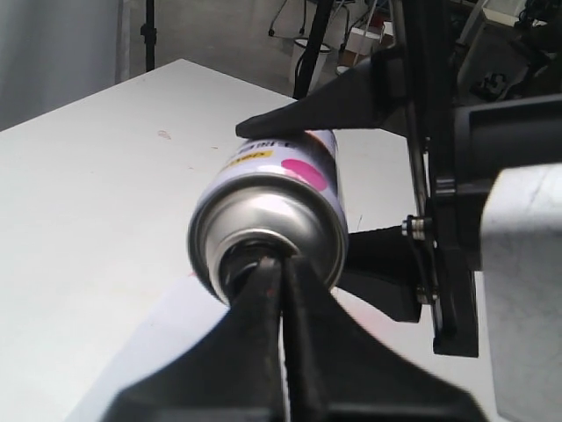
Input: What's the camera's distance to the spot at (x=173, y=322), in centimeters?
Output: Close to 33.5cm.
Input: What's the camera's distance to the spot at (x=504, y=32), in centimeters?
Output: Close to 296.7cm.
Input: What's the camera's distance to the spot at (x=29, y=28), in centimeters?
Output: Close to 85.3cm.
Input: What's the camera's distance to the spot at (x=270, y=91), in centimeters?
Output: Close to 79.9cm.
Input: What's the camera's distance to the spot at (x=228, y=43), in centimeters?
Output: Close to 362.4cm.
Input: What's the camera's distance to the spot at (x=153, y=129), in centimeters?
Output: Close to 58.6cm.
